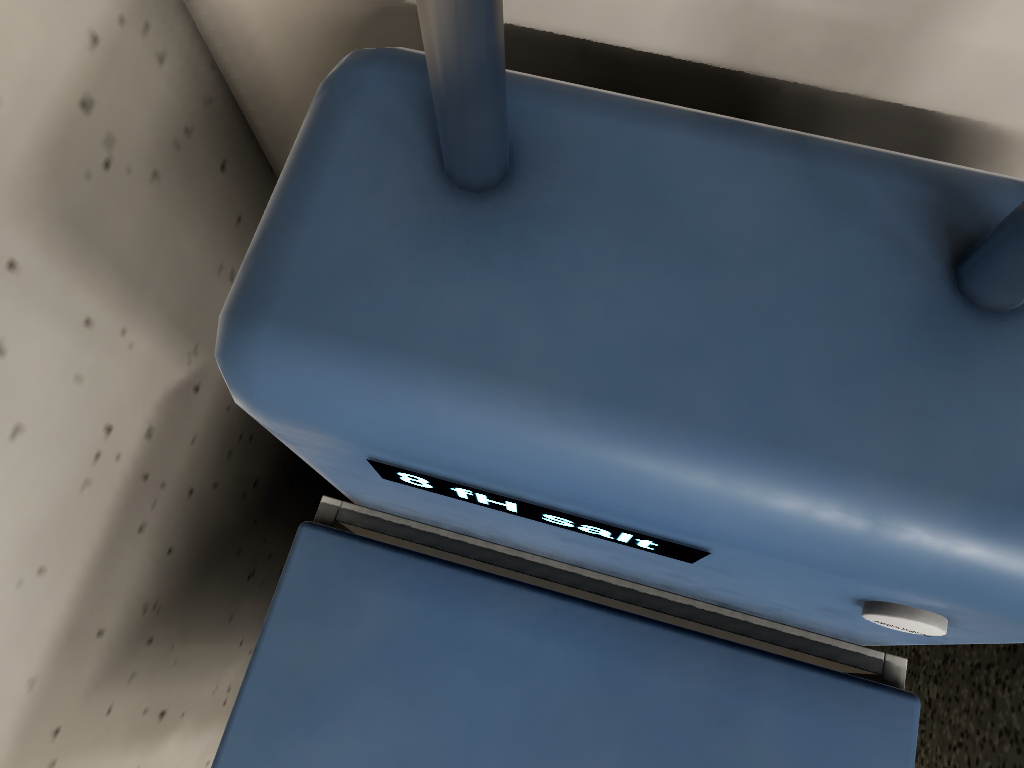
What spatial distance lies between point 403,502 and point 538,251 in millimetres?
166

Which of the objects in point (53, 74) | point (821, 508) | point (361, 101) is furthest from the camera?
point (53, 74)

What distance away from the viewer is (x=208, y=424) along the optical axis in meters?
0.58

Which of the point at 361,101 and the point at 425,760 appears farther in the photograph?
the point at 425,760

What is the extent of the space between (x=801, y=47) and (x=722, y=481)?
0.21 meters

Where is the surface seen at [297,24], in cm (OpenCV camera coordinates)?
(-11.6, -19.4, 41.9)

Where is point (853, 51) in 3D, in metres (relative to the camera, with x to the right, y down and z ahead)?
(0.148, -0.144, 0.337)

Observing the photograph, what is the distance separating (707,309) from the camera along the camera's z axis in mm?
260

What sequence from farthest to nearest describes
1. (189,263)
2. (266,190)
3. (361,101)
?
(266,190) → (189,263) → (361,101)

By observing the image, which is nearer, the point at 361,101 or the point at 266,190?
the point at 361,101

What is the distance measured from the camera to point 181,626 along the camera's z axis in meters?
0.62

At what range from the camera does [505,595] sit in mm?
409

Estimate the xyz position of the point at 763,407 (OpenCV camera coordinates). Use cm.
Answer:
(8.0, 0.8, 24.9)

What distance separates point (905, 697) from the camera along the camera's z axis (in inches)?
15.33

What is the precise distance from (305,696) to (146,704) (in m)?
0.28

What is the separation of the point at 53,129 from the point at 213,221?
15.6cm

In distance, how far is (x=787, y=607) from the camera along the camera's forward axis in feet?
1.17

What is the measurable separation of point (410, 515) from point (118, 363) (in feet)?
0.64

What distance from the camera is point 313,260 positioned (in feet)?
0.88

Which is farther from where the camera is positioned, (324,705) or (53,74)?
(324,705)

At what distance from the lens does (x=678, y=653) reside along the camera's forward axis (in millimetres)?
398

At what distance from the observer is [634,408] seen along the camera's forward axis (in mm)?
249

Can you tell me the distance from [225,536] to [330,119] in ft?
1.52
